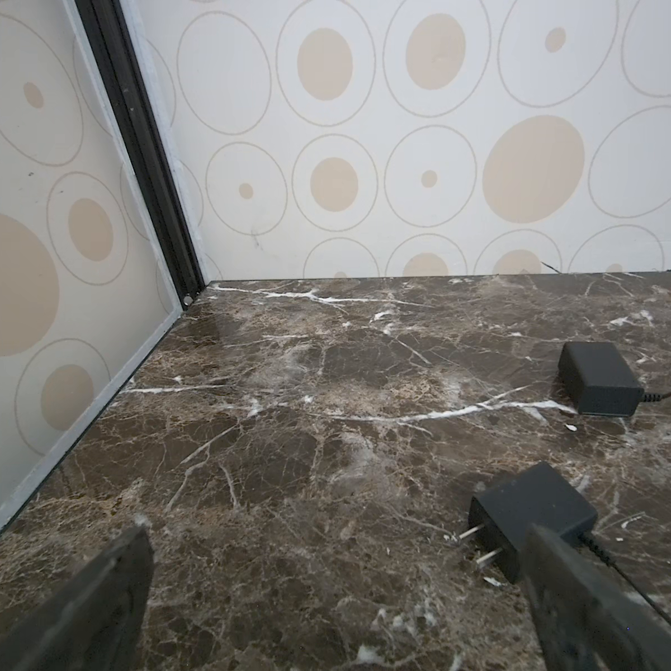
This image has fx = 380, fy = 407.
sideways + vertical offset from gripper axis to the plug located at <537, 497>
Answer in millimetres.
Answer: right: 105mm, down: 69mm
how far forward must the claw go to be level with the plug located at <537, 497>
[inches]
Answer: 3.0in
